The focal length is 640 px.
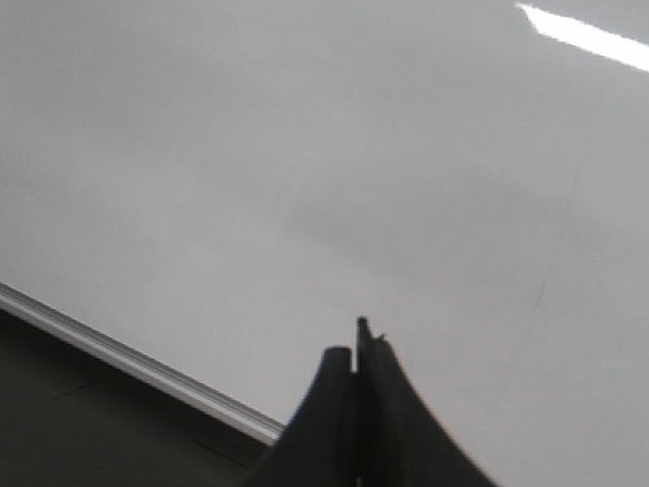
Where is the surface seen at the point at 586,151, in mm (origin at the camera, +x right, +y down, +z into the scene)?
(132, -46, 317)

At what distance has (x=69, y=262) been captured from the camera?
43.8 centimetres

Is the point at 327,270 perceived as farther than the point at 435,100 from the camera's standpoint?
Yes

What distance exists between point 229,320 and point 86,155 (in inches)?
5.44

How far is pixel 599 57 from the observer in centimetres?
30.5

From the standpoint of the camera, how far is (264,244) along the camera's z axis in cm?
38.8

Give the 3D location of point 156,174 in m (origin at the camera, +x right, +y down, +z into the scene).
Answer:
(-0.104, -0.043, 0.399)

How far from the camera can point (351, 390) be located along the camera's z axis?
9.6 centimetres

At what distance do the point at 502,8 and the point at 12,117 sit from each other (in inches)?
12.30

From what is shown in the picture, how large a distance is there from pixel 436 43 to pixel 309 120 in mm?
81

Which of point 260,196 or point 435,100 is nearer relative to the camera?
point 435,100

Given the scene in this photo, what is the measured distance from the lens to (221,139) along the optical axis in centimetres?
37.9

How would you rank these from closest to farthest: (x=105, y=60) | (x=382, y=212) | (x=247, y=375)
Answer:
(x=382, y=212), (x=105, y=60), (x=247, y=375)

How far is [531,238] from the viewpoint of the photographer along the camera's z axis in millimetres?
336

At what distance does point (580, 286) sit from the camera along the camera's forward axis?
33.4 cm

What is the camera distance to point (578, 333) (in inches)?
13.40

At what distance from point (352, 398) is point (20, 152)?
399mm

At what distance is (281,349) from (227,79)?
0.547 feet

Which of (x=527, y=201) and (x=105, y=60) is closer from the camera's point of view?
(x=527, y=201)

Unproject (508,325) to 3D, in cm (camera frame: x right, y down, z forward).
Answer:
(10.1, 4.5, 35.1)

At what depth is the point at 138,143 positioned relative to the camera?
0.40 meters

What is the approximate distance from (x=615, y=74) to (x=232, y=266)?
0.24 meters

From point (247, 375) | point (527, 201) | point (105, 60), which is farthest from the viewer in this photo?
point (247, 375)
